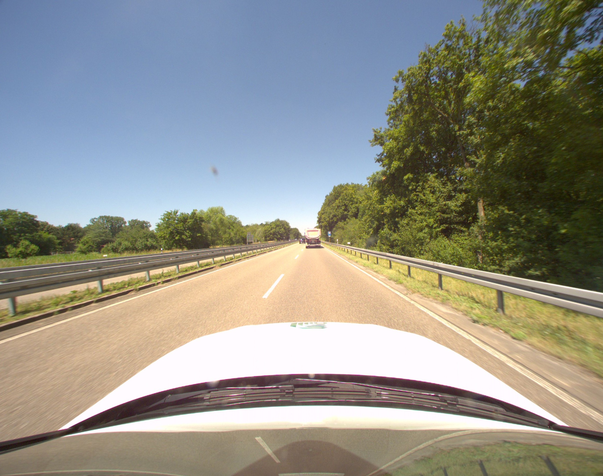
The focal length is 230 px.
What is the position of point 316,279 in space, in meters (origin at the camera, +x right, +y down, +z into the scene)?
(0.40, 1.57, 8.37)

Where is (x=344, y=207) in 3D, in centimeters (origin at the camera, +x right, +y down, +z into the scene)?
(829, -608, 4830)

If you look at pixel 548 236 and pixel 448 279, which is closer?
pixel 548 236

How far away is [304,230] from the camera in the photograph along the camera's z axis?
42.7m

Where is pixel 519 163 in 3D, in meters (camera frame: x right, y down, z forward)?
(6.71, -2.27, 7.08)

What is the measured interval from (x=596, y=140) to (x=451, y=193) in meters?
8.51

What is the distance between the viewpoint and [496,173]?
26.0ft

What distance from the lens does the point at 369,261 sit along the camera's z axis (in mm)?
13064

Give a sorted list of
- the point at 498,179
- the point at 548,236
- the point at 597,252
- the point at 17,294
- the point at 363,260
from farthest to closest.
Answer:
1. the point at 363,260
2. the point at 498,179
3. the point at 548,236
4. the point at 597,252
5. the point at 17,294

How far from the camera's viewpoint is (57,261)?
20.0 metres

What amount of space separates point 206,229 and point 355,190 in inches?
1430

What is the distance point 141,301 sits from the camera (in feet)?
19.2

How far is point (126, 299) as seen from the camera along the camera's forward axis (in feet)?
20.1

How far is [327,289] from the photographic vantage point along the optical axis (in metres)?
6.64

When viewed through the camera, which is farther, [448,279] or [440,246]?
[440,246]

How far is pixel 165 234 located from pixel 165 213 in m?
4.73

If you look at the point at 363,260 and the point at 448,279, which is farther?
the point at 363,260

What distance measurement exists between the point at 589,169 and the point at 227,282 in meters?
10.3

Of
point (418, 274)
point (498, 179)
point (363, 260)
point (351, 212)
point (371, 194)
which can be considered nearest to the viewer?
point (498, 179)

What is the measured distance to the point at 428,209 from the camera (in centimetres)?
1435

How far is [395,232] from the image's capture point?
15.9m

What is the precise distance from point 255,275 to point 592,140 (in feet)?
33.8

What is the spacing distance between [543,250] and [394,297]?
4869 mm
